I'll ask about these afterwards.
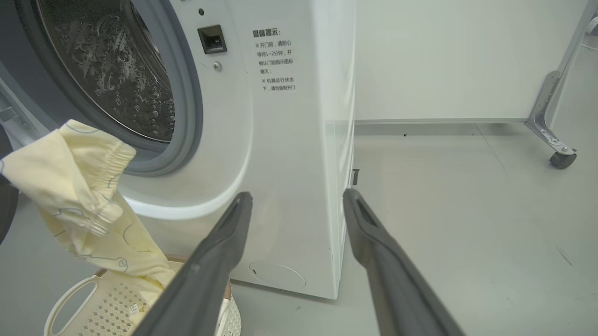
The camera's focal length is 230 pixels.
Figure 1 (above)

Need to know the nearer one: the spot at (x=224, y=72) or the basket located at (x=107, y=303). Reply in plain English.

Of the spot at (x=224, y=72) and the basket located at (x=107, y=303), the shallower in depth is the spot at (x=224, y=72).

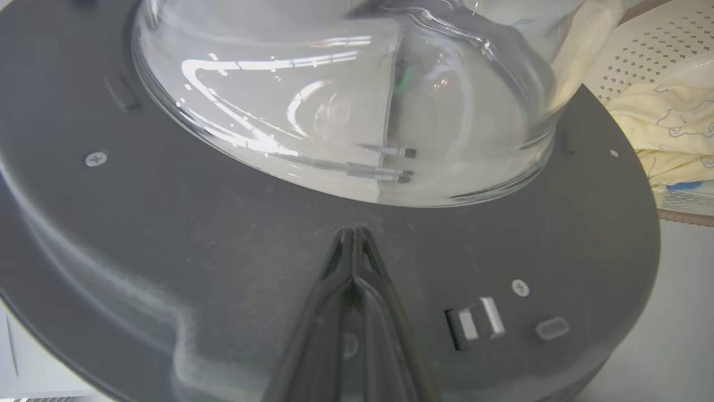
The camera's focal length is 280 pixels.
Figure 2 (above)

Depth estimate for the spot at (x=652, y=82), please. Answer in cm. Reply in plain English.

The estimated depth of the spot at (x=652, y=82) from the camera is 34.0 centimeters.

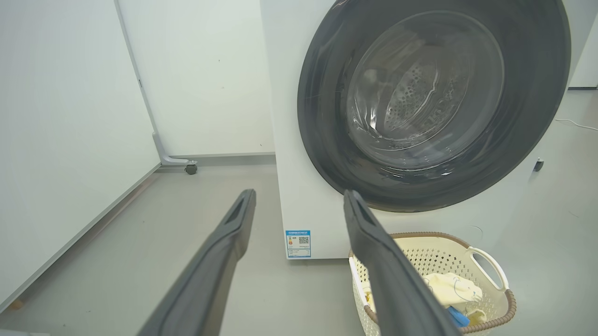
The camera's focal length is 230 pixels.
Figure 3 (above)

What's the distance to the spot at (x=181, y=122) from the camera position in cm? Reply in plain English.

The estimated depth of the spot at (x=181, y=122) from the camera is 111.7 centimeters.

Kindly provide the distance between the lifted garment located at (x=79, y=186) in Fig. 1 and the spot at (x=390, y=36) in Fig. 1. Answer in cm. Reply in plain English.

Straight-line distance, the lifted garment located at (x=79, y=186) in Fig. 1 to the spot at (x=390, y=36) in Fig. 1: 77.7 centimeters.

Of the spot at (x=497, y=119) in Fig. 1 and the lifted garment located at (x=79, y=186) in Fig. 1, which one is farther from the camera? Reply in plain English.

Of the pair the lifted garment located at (x=79, y=186) in Fig. 1 and the spot at (x=497, y=119) in Fig. 1, the one farther out is the spot at (x=497, y=119) in Fig. 1.

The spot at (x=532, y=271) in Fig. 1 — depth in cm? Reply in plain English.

The distance between the lens and the spot at (x=532, y=271) in Fig. 1 is 43.0 centimeters.

